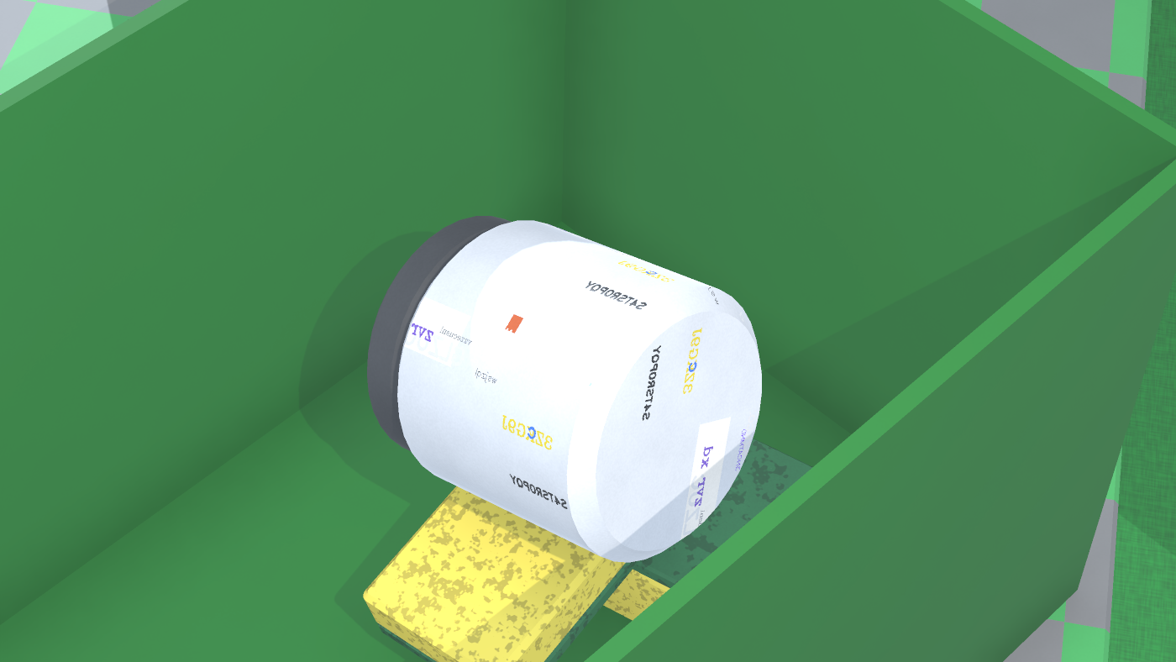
What's the camera's distance to the jar at (567, 382)? Give it in cm. Number only. -> 70.3
What's the camera's distance to pixel (17, 640)? Give it in cm. Number only. -> 82.6
What's the camera's distance to pixel (672, 281)? Give it in cm. Number only. -> 72.3
